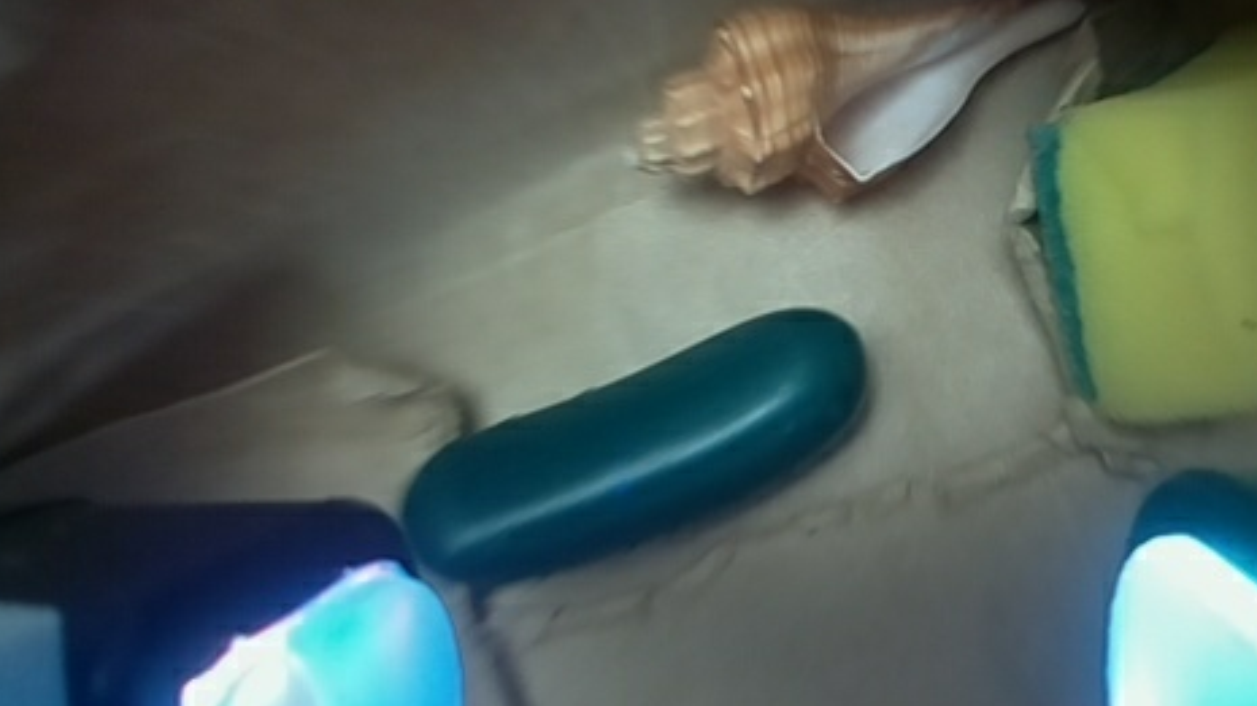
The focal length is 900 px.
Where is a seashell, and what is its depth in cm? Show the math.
Location: (817, 98)
Edges: (857, 17), (866, 185)
Size in the image = sqrt((866 - 857)^2 + (185 - 17)^2) = 168 px
True size: about 2.7 cm
Depth = focal length * true size / size in the image = 900 * 2.7 / 168 = 14.5 cm
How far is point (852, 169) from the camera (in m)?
0.142
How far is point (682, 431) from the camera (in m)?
0.130
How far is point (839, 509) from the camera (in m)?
0.145
